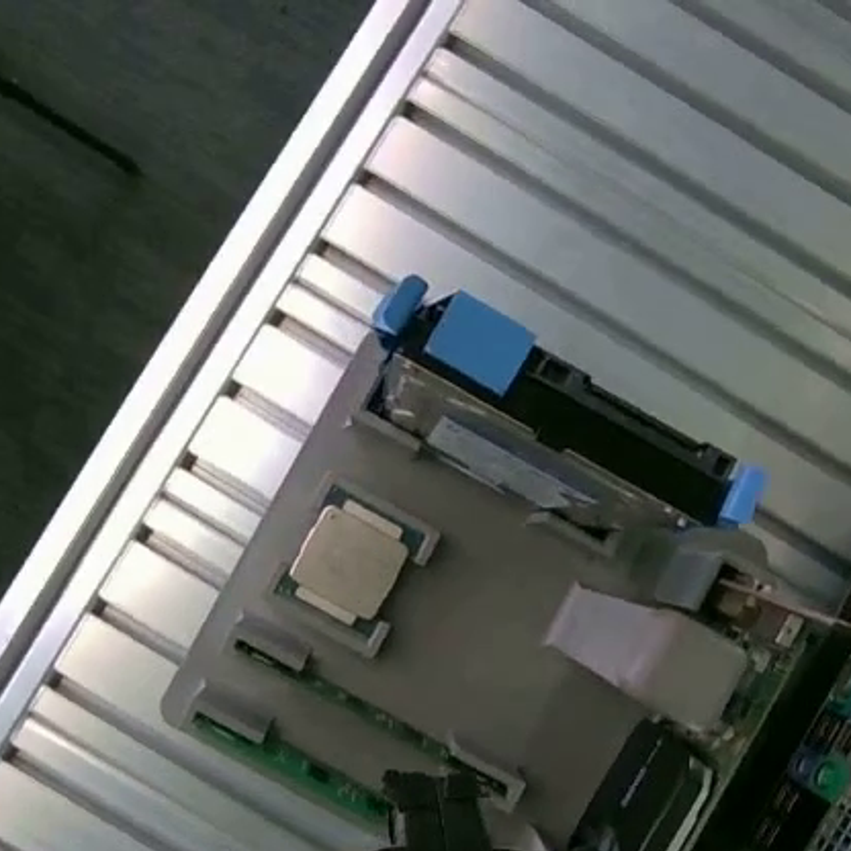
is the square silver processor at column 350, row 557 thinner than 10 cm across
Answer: Yep.
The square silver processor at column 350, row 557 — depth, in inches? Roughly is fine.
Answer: 14
